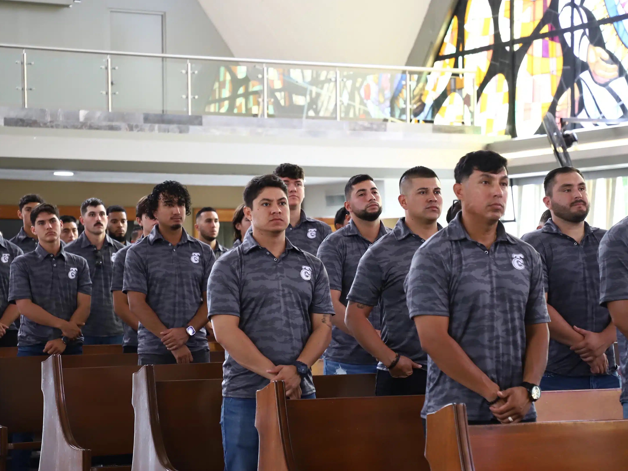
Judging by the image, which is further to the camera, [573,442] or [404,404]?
[404,404]

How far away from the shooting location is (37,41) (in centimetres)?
1603

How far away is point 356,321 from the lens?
3.81 metres

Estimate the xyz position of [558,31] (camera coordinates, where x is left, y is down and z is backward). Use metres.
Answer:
(-3.26, -2.71, -13.86)

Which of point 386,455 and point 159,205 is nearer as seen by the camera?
point 386,455

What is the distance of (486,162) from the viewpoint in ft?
10.1

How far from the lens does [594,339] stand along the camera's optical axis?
4013mm

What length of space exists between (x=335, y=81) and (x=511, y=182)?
9.05 feet

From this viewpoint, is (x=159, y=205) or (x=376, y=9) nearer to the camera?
(x=159, y=205)

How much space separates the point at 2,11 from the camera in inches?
623

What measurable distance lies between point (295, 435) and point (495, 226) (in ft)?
2.87

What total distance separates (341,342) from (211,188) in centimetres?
1210

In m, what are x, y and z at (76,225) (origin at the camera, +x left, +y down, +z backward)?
(1.79, -0.08, -7.80)

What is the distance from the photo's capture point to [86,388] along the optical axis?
170 inches

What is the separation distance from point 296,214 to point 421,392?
1.60 m

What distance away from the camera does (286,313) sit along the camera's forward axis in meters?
3.53

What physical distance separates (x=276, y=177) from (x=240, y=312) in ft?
1.73

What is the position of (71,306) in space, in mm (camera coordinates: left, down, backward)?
(1362, 399, -5798)

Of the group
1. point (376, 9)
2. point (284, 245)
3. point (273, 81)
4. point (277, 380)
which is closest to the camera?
point (277, 380)

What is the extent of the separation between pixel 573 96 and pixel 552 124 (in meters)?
2.23

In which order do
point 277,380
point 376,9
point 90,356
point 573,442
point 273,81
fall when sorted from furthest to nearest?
point 376,9 > point 273,81 > point 90,356 > point 277,380 > point 573,442

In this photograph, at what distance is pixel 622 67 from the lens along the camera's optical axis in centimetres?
1281

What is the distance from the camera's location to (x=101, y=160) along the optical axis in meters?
11.9
